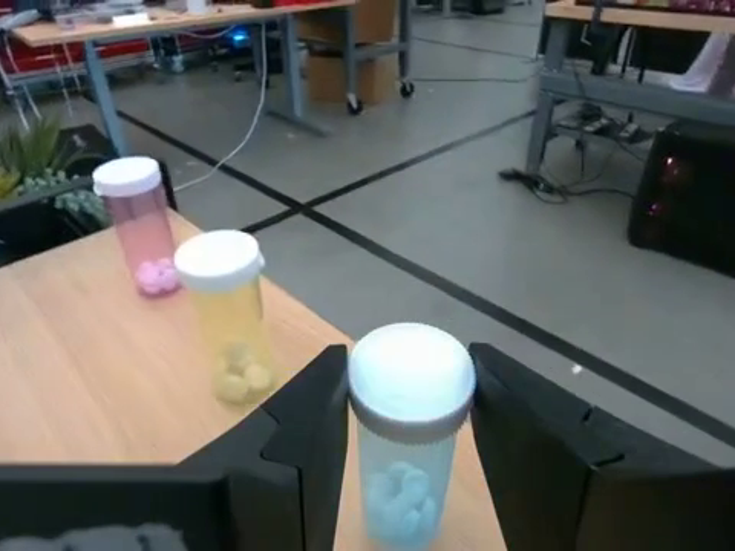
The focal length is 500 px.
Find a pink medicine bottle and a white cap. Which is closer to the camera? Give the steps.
Pink medicine bottle: pixel (129, 189), depth ~ 20.4 cm
White cap: pixel (221, 262), depth ~ 15.3 cm
Comparison: 15.3 < 20.4
Closer to the camera: white cap
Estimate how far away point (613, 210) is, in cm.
234.4
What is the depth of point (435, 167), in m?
2.784
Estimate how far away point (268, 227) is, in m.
2.289
